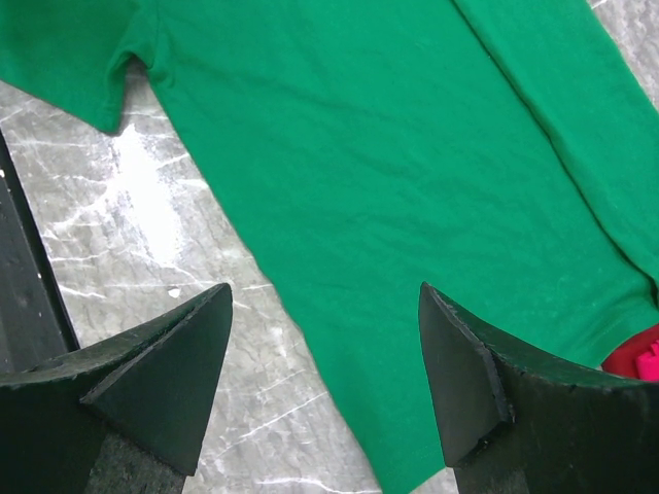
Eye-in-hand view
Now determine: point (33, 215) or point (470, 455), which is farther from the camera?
point (33, 215)
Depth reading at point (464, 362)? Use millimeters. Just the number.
94
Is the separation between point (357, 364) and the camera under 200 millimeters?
No
